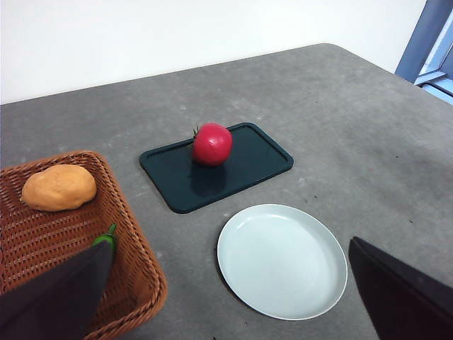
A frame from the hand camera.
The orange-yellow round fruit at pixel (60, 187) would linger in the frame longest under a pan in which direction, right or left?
Left
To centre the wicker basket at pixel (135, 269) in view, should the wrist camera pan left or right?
Left
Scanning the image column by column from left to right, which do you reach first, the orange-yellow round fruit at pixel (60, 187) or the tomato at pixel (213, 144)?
The orange-yellow round fruit
